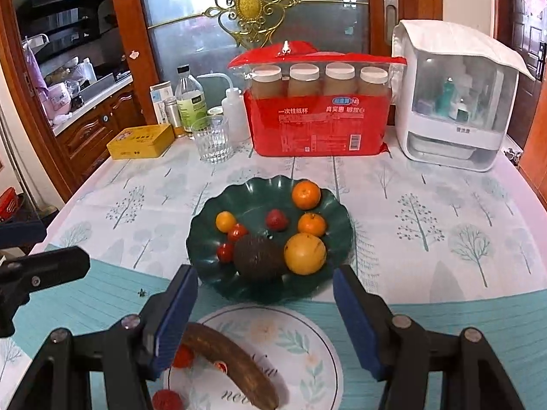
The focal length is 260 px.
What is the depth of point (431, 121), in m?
0.417
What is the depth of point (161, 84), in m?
0.679
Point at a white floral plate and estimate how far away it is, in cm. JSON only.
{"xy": [289, 347], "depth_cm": 27.0}
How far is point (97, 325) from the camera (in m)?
0.298
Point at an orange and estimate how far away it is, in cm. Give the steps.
Location: (306, 194)
Edge pixels: (292, 195), (320, 195)
Size in pixels = 320 − 292 = 28 px
Actual size ≈ 4.5 cm
Depth = focal length × actual size / size in pixels = 260 × 4.5 / 28 = 41.8 cm
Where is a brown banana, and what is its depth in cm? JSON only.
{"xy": [205, 341], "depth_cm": 24.9}
